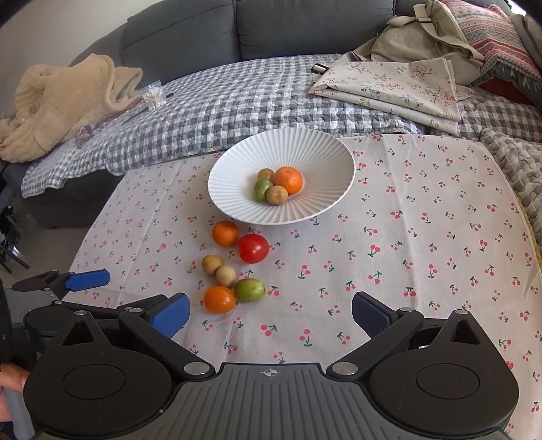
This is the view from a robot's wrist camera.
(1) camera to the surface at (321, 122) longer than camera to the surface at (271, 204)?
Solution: yes
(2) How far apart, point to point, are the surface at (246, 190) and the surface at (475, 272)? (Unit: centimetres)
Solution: 33.9 centimeters
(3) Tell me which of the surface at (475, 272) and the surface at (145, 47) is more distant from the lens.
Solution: the surface at (145, 47)
